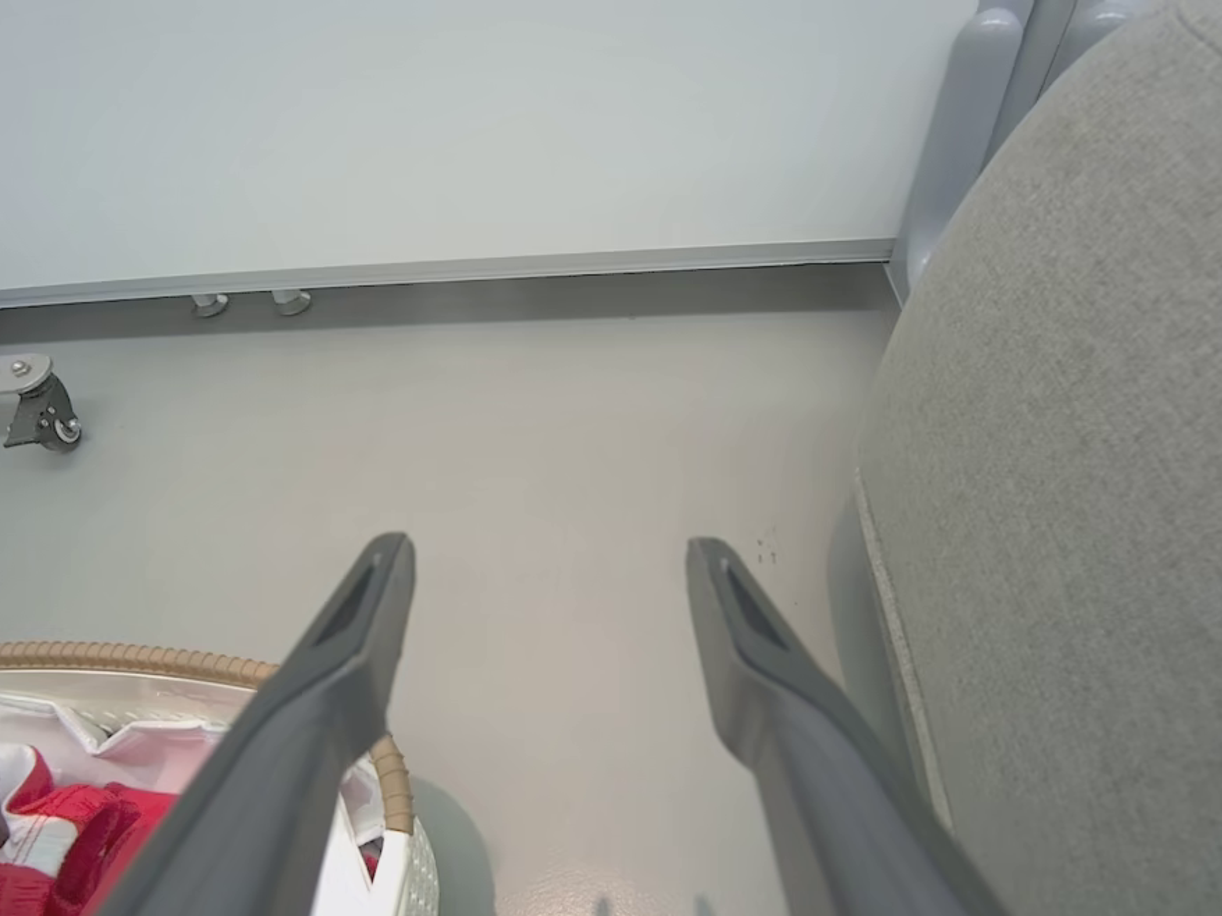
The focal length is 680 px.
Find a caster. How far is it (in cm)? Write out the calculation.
Pixel: (45, 415)
Opposite edges: (43, 446), (48, 378)
Size in pixels = √((48 - 43)² + (446 - 378)²) = 68 px
Real size ≈ 6.0 cm
Depth = focal length × real size / size in pixels = 680 × 6.0 / 68 = 60.0 cm
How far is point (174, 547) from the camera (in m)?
0.53
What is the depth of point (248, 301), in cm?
73.2
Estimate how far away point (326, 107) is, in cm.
49.7
